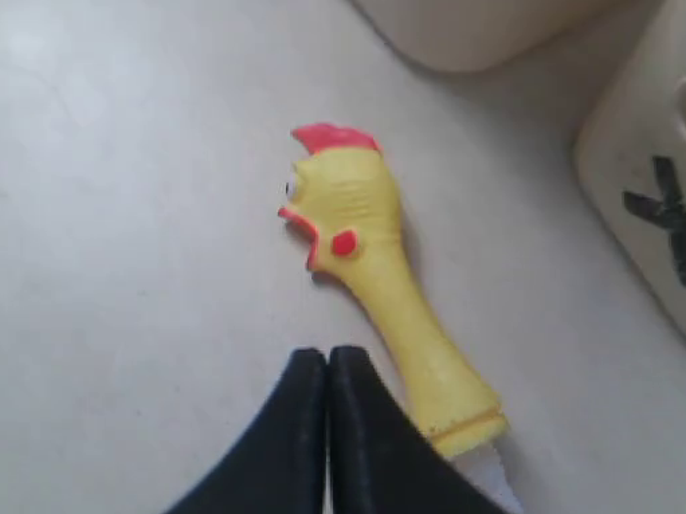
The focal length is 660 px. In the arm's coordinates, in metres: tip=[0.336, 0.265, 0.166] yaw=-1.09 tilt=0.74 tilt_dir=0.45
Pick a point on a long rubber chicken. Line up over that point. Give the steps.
Long rubber chicken: pixel (344, 193)
Spot straight below the gripper: (306, 445)
Offset right in the picture: about 0.015 m
Offset up in the picture: about 0.109 m
Picture right, in the arm's axes = (cos(yaw), sin(yaw)) = (cos(-1.09), sin(-1.09)) = (0.462, -0.887)
Picture up, in the arm's axes = (-sin(yaw), cos(yaw)) = (0.887, 0.462)
Move = offset right * picture right + offset up * picture up = 0.015 * (0.462, -0.887) + 0.109 * (0.887, 0.462) = (0.104, 0.037) m
New position = tip + move = (0.336, 0.265) + (0.104, 0.037) = (0.440, 0.302) m
Length of the move = sqrt(0.104^2 + 0.037^2) = 0.110 m
Lined up already (within 0.02 m)? 0.110 >= 0.02, so no
